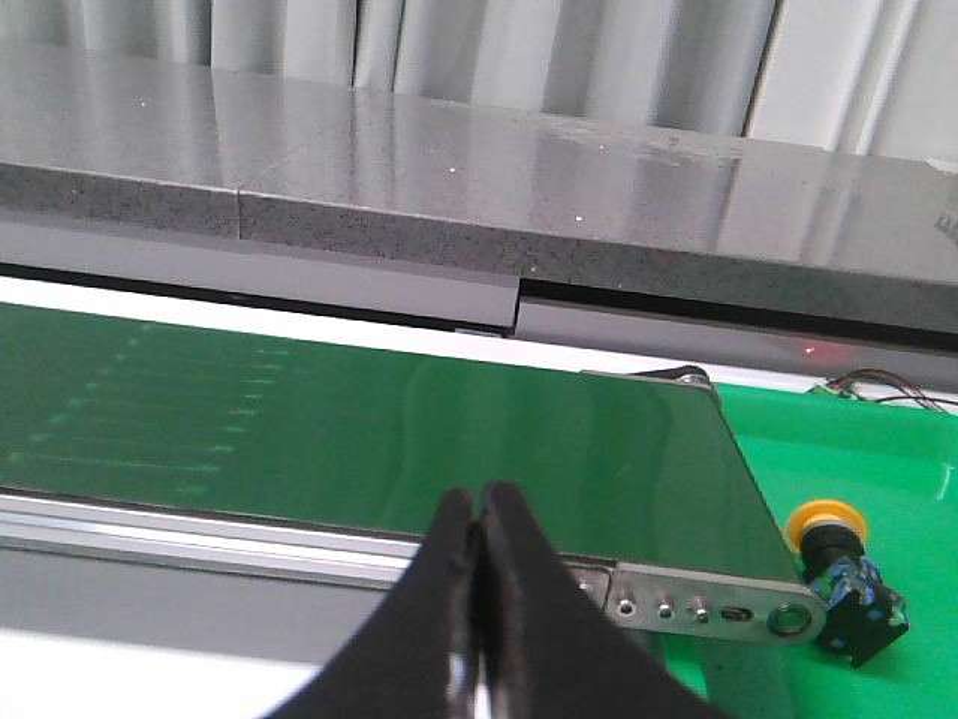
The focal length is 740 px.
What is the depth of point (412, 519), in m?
0.287
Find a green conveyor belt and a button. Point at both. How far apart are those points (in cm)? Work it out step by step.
Green conveyor belt: pixel (376, 435), depth ≈ 33.6 cm
Button: pixel (841, 569), depth ≈ 33.2 cm
Gap in the image plane ≈ 21.7 cm
Depth gap = 33.6 - 33.2 = 0.4 cm
Total distance = √(gap in the image plane² + depth gap²) = √(21.7² + 0.4²) = 21.7 cm
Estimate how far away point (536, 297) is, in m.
0.599
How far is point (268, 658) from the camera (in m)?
0.307
